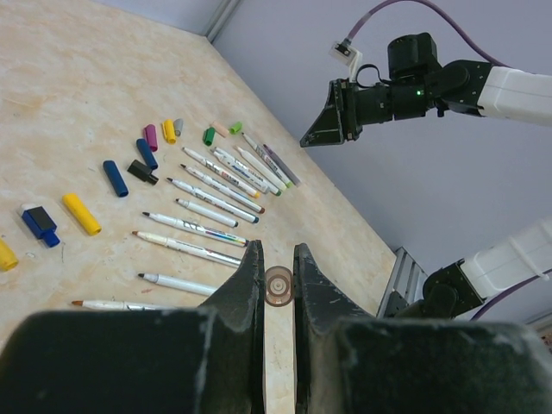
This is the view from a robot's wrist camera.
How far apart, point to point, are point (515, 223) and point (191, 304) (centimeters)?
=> Approx. 69.6 centimeters.
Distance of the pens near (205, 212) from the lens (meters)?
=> Approx. 0.408 meters.
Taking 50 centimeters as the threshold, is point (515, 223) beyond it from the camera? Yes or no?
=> Yes.
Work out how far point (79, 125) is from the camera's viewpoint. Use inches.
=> Approx. 14.5 inches.
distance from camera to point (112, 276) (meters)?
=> Approx. 0.286 meters.
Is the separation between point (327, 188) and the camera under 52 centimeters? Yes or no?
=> No.
